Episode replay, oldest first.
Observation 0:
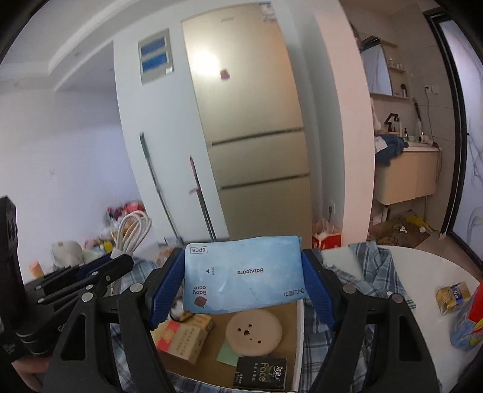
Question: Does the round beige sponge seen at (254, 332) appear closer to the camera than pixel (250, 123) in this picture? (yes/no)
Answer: Yes

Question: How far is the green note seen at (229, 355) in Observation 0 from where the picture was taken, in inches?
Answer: 7.9 inches

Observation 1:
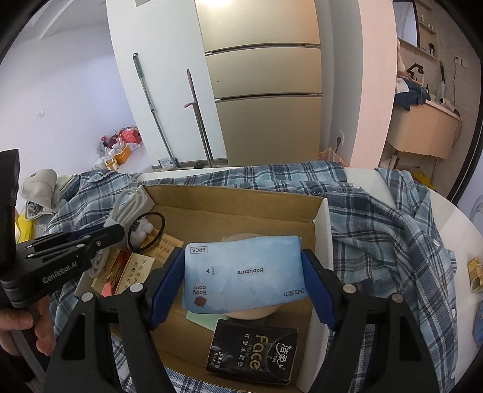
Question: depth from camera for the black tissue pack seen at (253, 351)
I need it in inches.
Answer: 4.1 inches

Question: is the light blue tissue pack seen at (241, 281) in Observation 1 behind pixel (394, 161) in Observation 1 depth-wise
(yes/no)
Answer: No

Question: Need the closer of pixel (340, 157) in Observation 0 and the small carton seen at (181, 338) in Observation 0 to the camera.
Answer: The small carton seen at (181, 338) in Observation 0

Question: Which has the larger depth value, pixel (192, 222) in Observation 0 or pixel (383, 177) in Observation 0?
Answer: Pixel (192, 222) in Observation 0

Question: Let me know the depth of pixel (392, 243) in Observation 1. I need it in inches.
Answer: 5.7 inches

